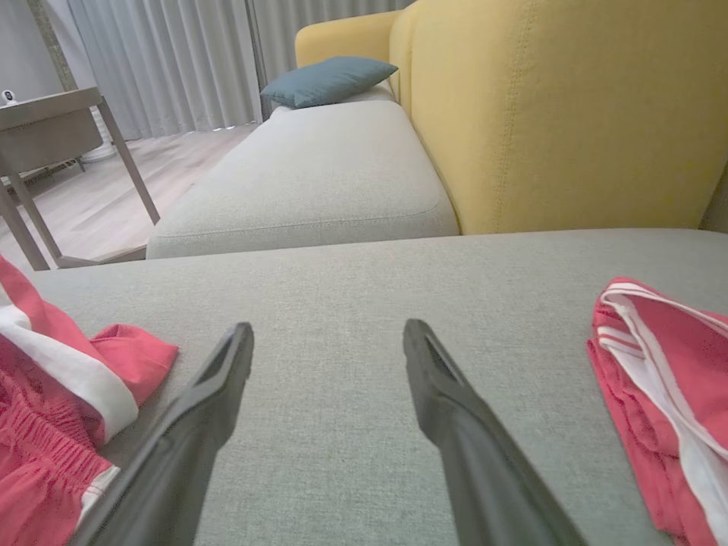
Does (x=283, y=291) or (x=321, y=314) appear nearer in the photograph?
(x=321, y=314)

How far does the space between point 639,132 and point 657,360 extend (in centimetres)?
38.0

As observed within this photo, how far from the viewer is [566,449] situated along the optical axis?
0.675 feet

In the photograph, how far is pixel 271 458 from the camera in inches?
8.09

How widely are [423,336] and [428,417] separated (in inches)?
0.87

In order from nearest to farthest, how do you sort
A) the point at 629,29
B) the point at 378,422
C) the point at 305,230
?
the point at 378,422
the point at 629,29
the point at 305,230

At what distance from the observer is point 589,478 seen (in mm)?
192

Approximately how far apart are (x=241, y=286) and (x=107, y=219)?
180.4 cm

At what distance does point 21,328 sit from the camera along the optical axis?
7.85 inches

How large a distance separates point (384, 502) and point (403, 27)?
1.791m

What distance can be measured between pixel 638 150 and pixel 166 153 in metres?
3.183

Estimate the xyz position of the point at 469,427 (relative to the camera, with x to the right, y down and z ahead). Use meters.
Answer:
(0.021, 0.031, 0.074)

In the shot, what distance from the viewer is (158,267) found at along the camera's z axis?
44.9 centimetres

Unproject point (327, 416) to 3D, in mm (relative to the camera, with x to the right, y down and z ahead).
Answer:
(-23, 90, 227)

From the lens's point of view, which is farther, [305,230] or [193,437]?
[305,230]

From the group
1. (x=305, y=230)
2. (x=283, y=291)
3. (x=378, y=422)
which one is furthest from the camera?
(x=305, y=230)

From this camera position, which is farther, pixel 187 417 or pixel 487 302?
pixel 487 302

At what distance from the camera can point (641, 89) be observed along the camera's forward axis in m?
0.462

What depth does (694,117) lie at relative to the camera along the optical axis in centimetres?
47.8

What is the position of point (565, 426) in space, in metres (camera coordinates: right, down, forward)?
(0.115, 0.088, 0.218)

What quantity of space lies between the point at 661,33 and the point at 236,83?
365.3 centimetres

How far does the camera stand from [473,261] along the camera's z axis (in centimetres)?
38.6

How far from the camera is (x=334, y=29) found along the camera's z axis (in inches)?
100.78
